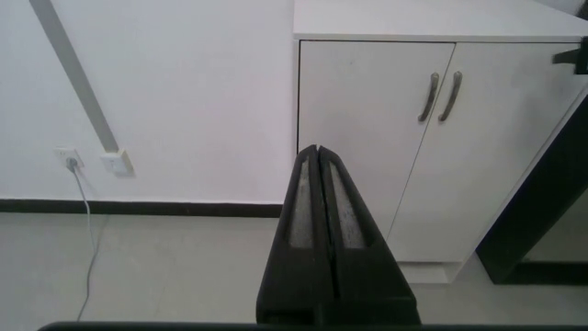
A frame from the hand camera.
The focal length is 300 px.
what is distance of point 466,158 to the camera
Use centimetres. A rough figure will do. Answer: 59 cm
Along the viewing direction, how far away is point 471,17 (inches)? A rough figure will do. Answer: 19 in
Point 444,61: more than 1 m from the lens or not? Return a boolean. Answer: False
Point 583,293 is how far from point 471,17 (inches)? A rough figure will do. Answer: 39 in
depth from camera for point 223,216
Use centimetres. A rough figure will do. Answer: 112 cm
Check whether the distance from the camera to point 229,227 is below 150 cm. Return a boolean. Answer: True
